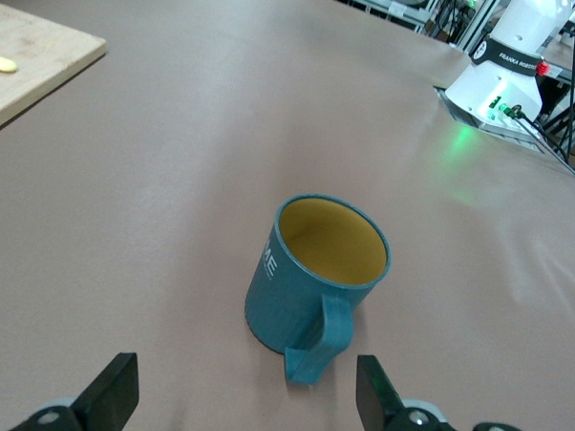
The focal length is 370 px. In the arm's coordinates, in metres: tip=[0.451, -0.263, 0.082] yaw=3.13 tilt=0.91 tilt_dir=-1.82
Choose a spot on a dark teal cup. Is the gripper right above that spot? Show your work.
Dark teal cup: at (325, 256)
Going straight down, the gripper lands at: (216, 422)
Gap right in the image ≈ 0.066 m
Gap up in the image ≈ 0.111 m
Image right, in the arm's axes = (cos(yaw), sin(yaw)) = (cos(3.13), sin(3.13)) = (-1.000, 0.012)
Image up, in the arm's axes = (-sin(yaw), cos(yaw)) = (-0.012, -1.000)
Move = gap right · image right + gap up · image up = 0.066 · (-1.000, 0.012) + 0.111 · (-0.012, -1.000) = (-0.067, -0.110) m
New position = tip + move = (0.451, -0.263) + (-0.067, -0.110) = (0.384, -0.373) m
Distance to move = √((-0.067)² + (-0.110)²) = 0.129 m
Lined up (within 0.02 m)? 0.129 ≥ 0.02, so no
